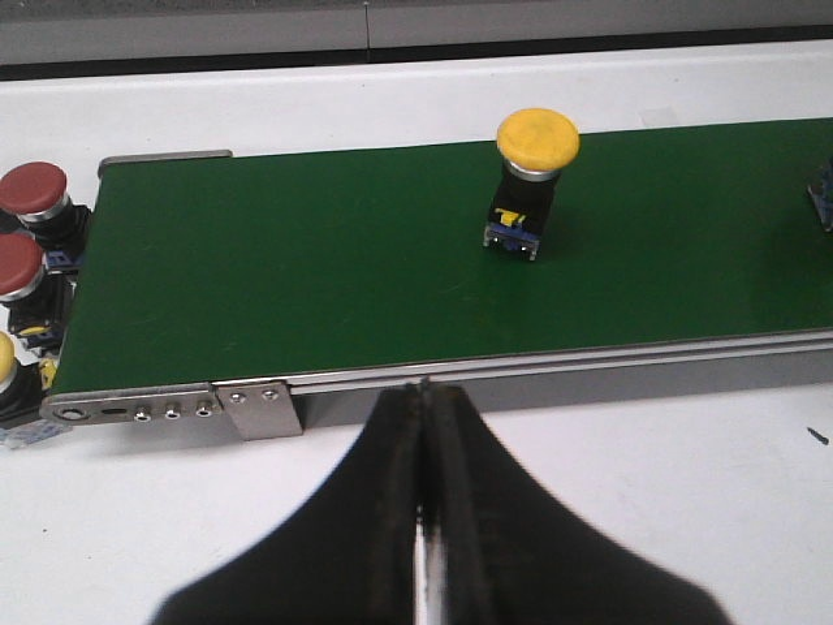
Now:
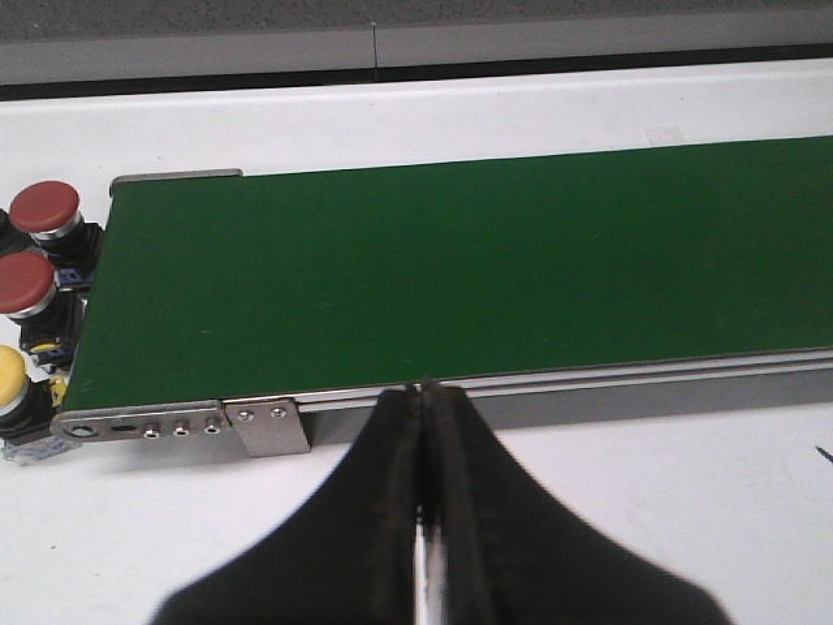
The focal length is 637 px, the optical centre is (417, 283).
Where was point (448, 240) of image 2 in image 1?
[441, 222]
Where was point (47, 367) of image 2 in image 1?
[37, 351]
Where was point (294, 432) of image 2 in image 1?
[287, 415]
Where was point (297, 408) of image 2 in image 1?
[289, 390]
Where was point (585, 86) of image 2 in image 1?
[578, 68]
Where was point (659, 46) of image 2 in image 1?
[653, 27]
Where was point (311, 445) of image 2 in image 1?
[304, 428]
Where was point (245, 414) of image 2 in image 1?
[237, 397]
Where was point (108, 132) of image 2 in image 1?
[96, 113]
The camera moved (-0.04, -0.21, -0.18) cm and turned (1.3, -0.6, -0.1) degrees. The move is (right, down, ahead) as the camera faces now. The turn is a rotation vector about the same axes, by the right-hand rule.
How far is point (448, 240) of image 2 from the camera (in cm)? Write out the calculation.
In image 1: (441, 222)
Lens distortion: small
Corrected for the turn = (441, 222) rotated by (-1.3, 0.6, 0.1) degrees = (448, 237)
Disparity in y = 237 - 240 = -3 px, too small to triangulate
Depth: about 36.3 cm
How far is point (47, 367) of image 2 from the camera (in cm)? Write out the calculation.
In image 1: (37, 351)
Lens distortion: small
Corrected for the turn = (37, 351) rotated by (-1.3, 0.6, 0.1) degrees = (45, 365)
Disparity in x = 45 - 47 = -2 px, too small to triangulate
Depth: about 38.1 cm
